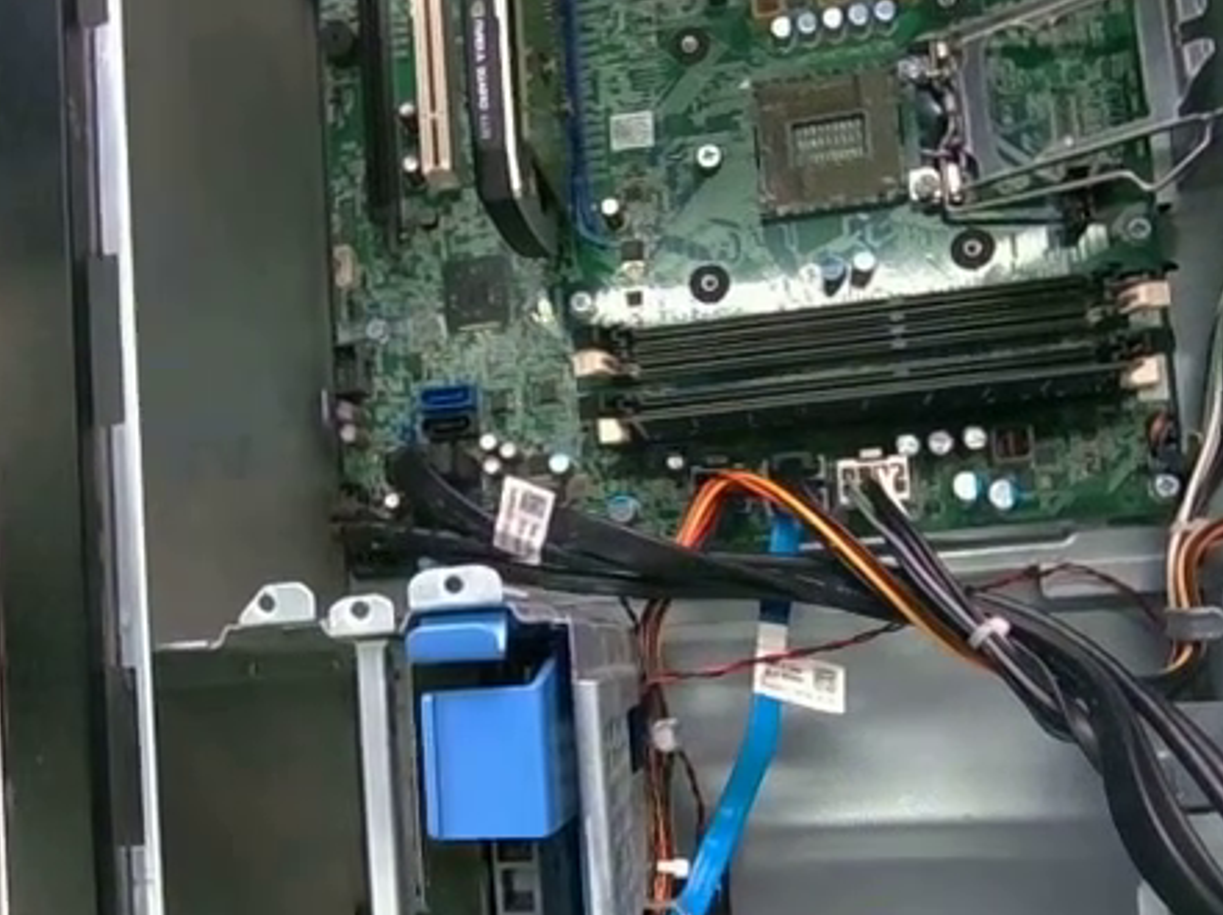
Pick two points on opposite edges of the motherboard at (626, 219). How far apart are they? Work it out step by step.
Physical span ≈ 24.9 cm
Edges: (331, 219), (1166, 219)
Span in pixels = 1166 − 331 = 835 px
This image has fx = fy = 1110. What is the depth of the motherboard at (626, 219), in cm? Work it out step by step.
Depth = focal length × physical span / span in pixels = 1110 × 24.9 / 835 = 33.1 cm
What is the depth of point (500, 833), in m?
0.192
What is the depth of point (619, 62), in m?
0.341
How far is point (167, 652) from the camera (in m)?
0.206
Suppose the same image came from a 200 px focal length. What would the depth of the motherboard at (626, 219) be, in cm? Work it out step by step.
Depth = focal length × physical span / span in pixels = 200 × 24.9 / 835 = 6.0 cm
